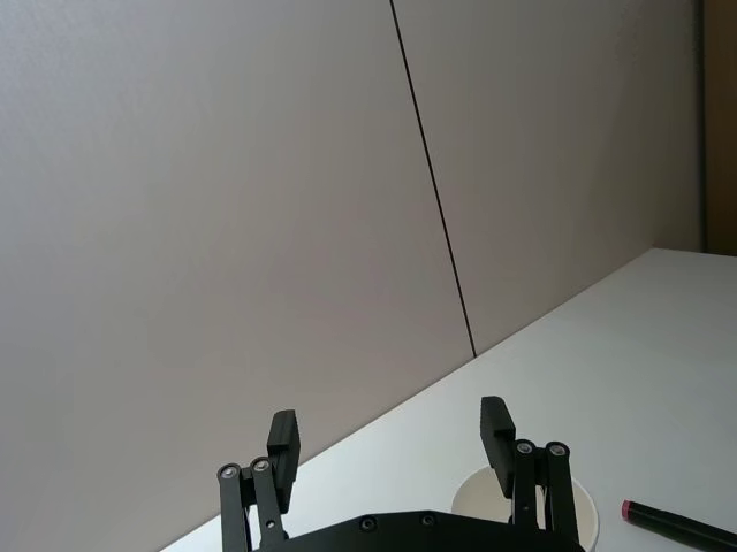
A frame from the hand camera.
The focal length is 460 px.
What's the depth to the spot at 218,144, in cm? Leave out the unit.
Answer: 44.1
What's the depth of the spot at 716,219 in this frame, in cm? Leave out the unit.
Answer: 77.6
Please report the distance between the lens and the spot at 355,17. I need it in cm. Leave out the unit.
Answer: 48.4
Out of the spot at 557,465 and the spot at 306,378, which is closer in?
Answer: spot at 557,465
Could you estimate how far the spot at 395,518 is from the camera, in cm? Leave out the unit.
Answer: 12.4
